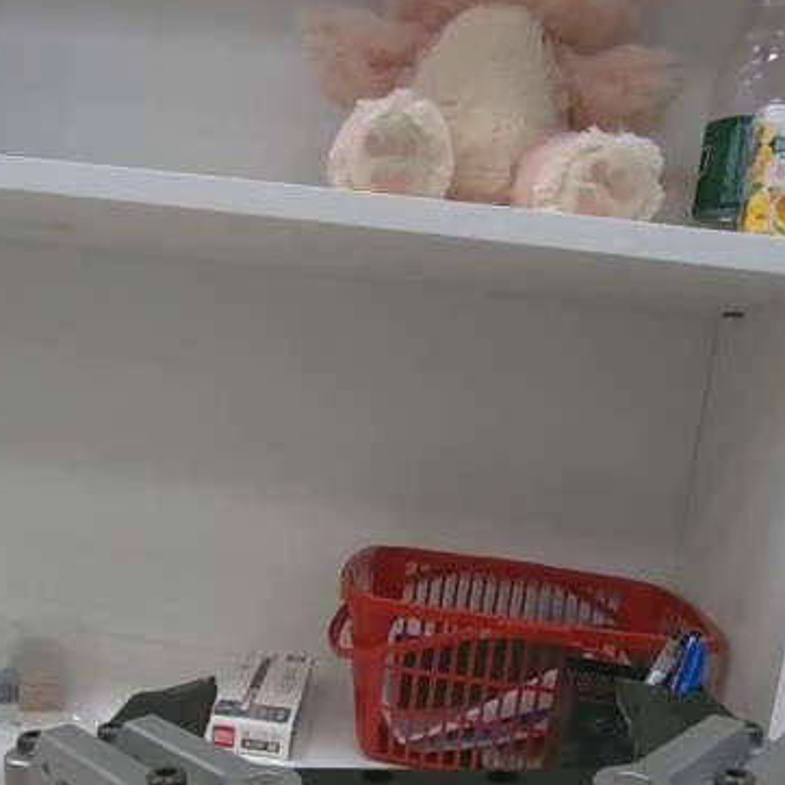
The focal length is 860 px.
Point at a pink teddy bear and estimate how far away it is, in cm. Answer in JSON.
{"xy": [502, 87], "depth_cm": 52.5}
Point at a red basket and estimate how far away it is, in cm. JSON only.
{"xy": [462, 640], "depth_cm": 51.2}
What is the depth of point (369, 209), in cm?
43.4
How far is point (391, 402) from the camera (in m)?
0.683
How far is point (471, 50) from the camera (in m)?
0.535
